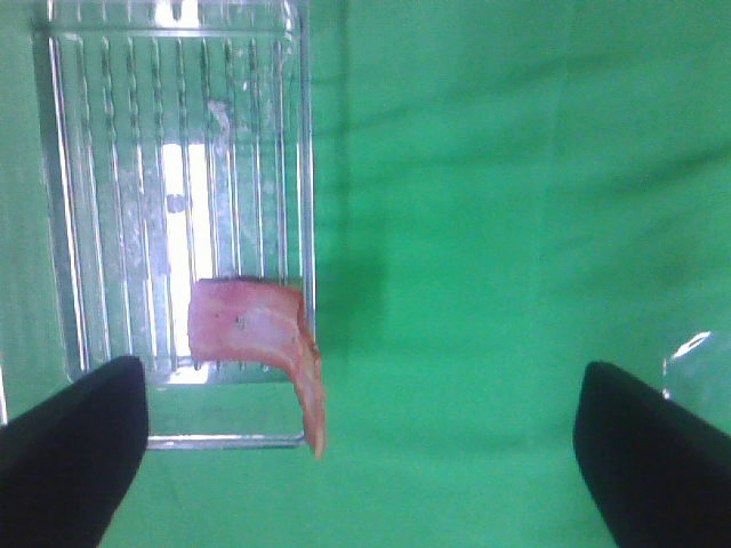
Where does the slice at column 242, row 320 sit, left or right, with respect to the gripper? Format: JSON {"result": "left"}
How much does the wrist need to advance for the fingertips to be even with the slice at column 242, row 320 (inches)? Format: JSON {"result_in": 5.8}
